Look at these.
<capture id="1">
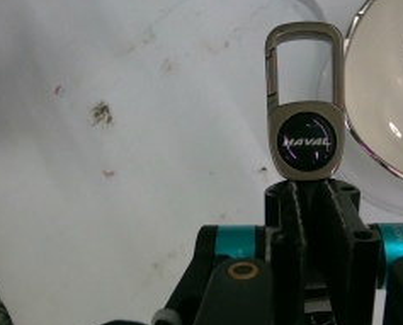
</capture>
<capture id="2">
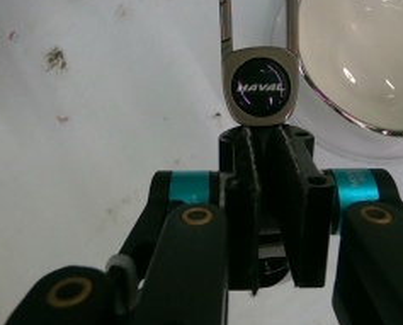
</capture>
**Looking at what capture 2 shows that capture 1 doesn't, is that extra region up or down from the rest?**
Down

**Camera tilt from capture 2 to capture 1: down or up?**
Up

